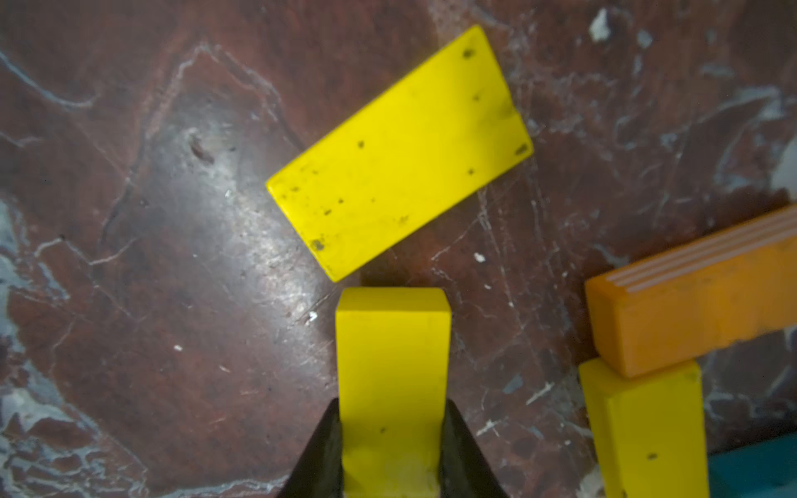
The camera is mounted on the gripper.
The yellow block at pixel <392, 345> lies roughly 34 mm from the fingertips.
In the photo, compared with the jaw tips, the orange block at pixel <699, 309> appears higher.
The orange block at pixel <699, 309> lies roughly 97 mm from the fingertips.
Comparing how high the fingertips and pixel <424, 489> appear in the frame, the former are higher.
